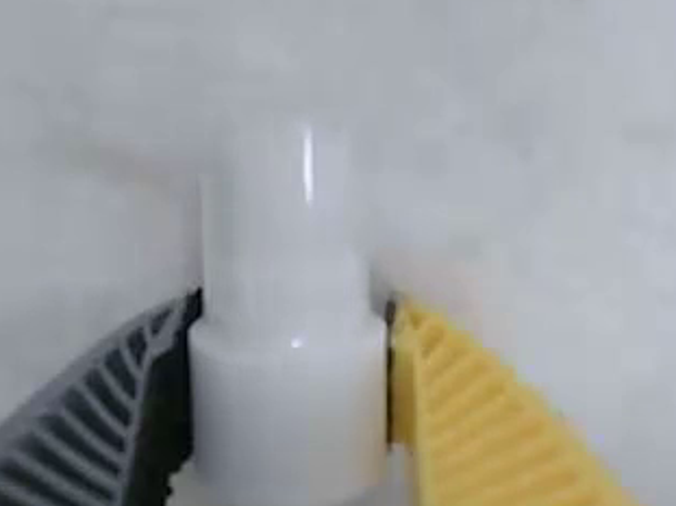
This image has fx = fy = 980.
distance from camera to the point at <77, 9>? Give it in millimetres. around 141 mm
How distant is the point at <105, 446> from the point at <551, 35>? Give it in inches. around 3.4 in
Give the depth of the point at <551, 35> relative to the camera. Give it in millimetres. around 142 mm
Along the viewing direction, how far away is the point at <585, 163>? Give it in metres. around 0.148 m
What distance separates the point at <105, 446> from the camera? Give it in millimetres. around 103 mm
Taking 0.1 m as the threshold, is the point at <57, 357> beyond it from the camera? yes
